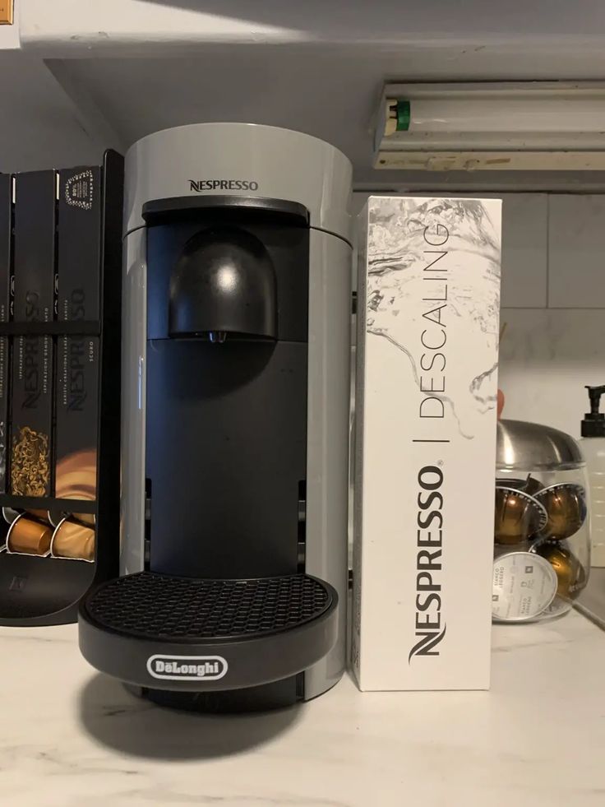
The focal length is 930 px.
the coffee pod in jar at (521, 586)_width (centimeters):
5.8
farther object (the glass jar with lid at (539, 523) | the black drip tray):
glass jar with lid
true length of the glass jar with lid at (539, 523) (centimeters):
15.9
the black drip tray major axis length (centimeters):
15.1
